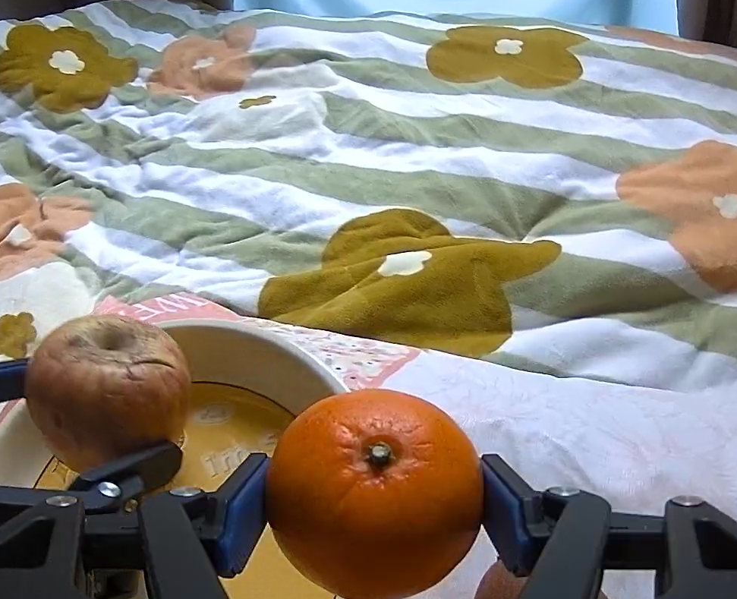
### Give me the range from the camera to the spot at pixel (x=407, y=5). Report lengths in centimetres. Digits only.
128.8

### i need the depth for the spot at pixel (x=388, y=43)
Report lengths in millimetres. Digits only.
916

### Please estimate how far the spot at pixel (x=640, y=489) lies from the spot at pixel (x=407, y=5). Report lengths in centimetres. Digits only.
135.6

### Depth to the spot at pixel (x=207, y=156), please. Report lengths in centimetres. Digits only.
80.4

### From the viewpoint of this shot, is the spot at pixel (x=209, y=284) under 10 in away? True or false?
false

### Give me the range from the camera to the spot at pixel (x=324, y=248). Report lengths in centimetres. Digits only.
63.5

